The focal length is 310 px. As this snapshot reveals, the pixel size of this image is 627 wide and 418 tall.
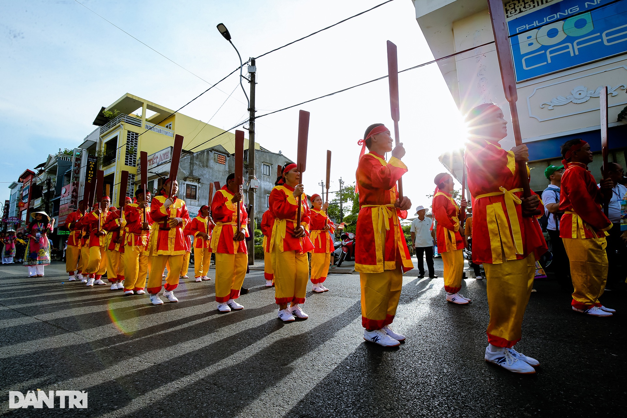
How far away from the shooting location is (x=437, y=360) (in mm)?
2215

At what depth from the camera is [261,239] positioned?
69.6 ft

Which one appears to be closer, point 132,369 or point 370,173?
point 132,369

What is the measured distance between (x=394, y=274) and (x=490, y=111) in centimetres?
152

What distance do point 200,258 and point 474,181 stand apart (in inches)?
288

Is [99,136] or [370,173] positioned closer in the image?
[370,173]

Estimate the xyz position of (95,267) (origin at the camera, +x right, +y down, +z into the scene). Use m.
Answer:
(-5.14, 1.38, 7.26)

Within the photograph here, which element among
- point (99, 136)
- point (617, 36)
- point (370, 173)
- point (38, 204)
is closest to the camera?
point (370, 173)

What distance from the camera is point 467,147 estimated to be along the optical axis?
246 centimetres

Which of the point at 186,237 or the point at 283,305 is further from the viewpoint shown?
the point at 186,237

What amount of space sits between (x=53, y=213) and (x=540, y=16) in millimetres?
39909

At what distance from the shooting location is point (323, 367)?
2160 mm

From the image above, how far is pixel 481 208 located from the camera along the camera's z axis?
235 cm

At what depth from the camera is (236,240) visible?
13.6 feet

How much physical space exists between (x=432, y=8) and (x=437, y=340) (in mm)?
10499

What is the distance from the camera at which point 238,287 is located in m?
4.24

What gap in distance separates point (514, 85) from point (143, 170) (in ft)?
18.5

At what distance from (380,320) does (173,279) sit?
3557mm

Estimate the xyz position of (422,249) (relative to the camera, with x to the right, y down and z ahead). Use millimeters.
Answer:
(2538, 948, 7184)

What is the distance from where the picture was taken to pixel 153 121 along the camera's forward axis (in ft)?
88.1

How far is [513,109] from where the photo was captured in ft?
7.54

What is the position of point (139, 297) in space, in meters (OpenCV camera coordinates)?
(-2.98, 1.51, 5.29)

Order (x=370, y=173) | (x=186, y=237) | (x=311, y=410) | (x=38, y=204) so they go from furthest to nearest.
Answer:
(x=38, y=204)
(x=186, y=237)
(x=370, y=173)
(x=311, y=410)
